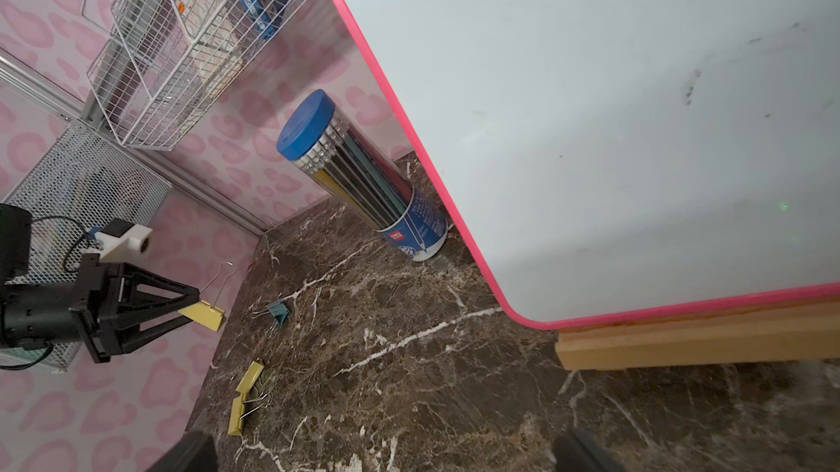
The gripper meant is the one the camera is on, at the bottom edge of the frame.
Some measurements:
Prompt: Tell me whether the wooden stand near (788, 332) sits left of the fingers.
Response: nope

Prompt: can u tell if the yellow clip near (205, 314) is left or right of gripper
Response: Confirmed: left.

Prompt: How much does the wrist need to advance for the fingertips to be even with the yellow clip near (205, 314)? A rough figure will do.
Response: Approx. 27cm.

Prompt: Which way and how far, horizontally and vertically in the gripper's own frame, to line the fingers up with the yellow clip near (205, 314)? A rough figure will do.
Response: Move 20cm to the left and 15cm down.

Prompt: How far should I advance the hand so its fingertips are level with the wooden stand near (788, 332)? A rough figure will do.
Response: Something like 6cm.

